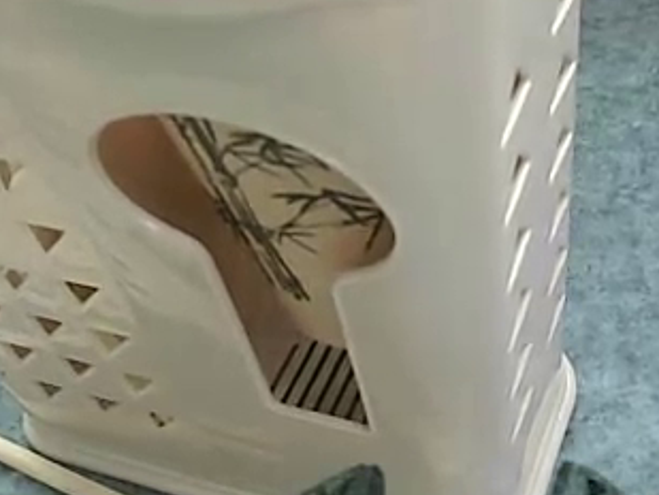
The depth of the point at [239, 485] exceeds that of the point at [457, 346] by 3 in.
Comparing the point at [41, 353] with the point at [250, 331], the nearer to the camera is the point at [250, 331].
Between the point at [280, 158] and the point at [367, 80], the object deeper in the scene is the point at [280, 158].
